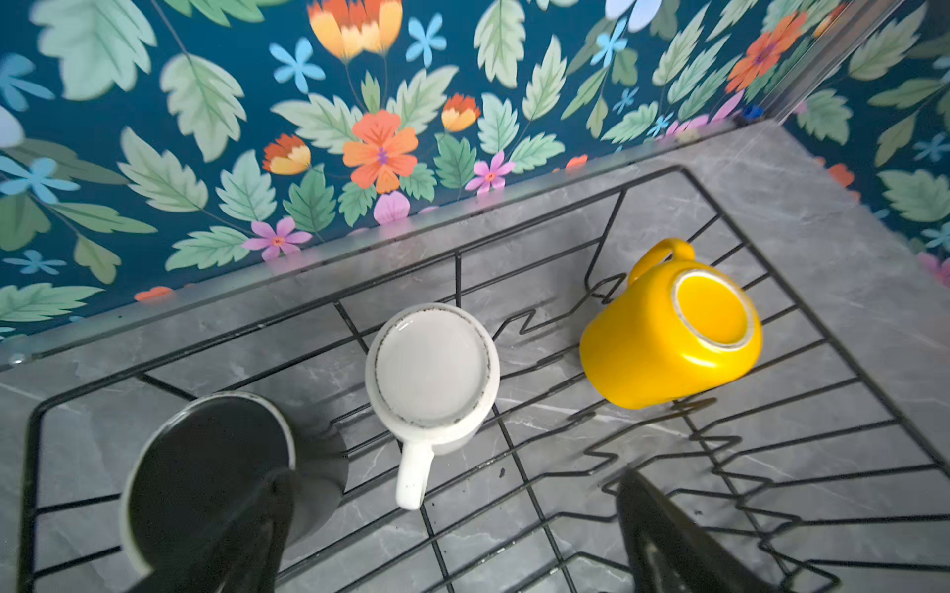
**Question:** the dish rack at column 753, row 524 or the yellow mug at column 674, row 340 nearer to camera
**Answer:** The yellow mug sits closer.

